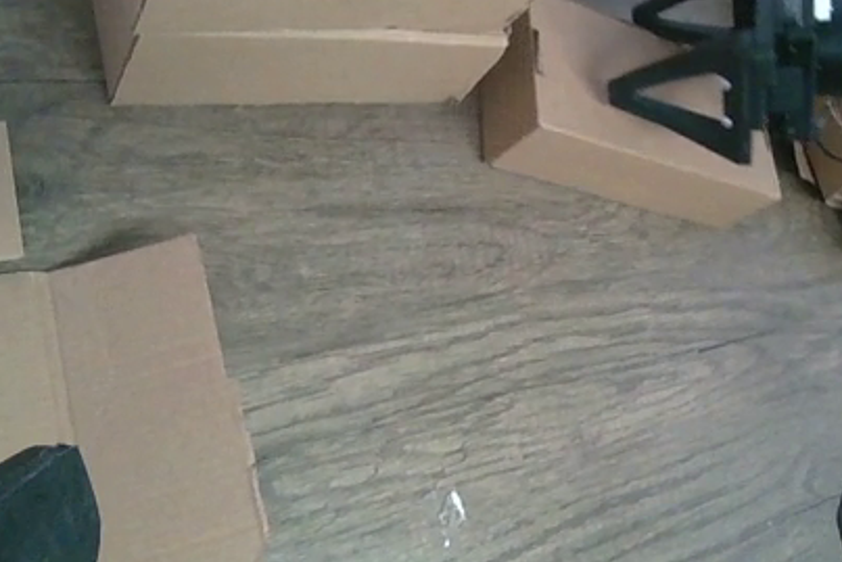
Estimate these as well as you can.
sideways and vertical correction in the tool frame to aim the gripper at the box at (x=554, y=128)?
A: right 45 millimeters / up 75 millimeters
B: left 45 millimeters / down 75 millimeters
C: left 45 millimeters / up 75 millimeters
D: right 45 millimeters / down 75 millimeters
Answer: D
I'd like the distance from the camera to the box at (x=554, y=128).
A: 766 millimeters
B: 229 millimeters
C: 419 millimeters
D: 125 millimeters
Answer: C
